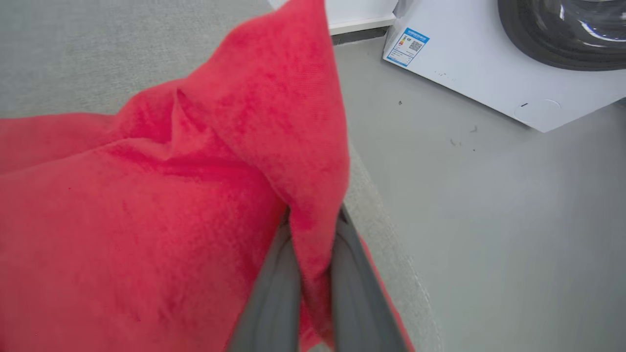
### the grey fabric counter at [98, 48] further than 7 cm from cam
(yes/no)
yes

### Would you say the spot at pixel [64, 100] or the spot at pixel [142, 16] is farther from the camera?
The more distant is the spot at pixel [142, 16].

### distance from the spot at pixel [117, 98] to the grey fabric counter at [98, 48]? In cm, please.
About 5.1 cm.

### Seen from the camera, which is farther off, the spot at pixel [63, 99] or the spot at pixel [137, 38]?
The spot at pixel [137, 38] is deeper.

### Tell me the distance from the viewpoint to the spot at pixel [73, 117]. In cm, please.
Roughly 13.6 cm.

### Depth to the spot at pixel [117, 98], please. In cm, please.
About 16.0 cm.

### How much distance separates the camera from the spot at pixel [162, 14]? In cm, please.
Maybe 20.5 cm.

